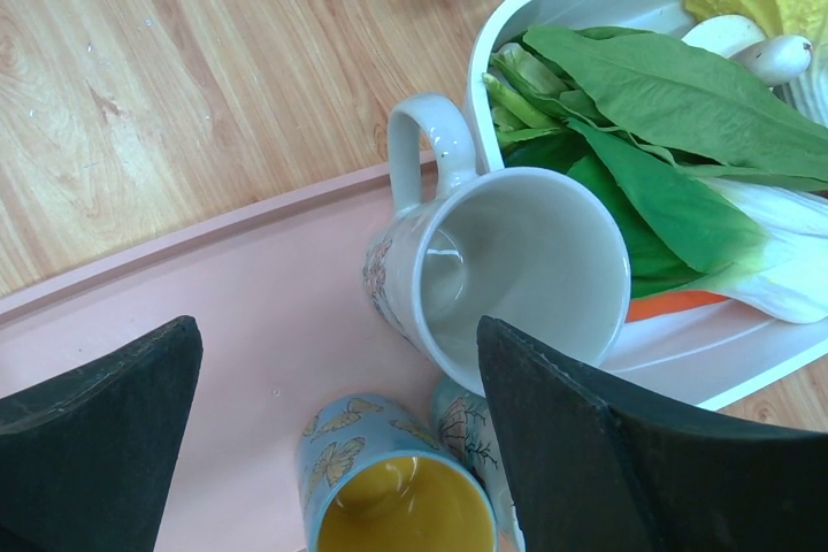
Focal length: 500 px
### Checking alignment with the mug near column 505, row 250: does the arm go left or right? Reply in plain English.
Relative to my fingers, the mug near column 505, row 250 is on my right.

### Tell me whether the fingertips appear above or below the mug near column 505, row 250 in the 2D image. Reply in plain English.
The fingertips appear below the mug near column 505, row 250 in the 2D image.

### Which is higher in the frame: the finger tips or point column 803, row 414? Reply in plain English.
In the frame, the finger tips appear higher than point column 803, row 414.

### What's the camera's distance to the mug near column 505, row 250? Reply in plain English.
The mug near column 505, row 250 has a depth from the camera of 0.278 m.

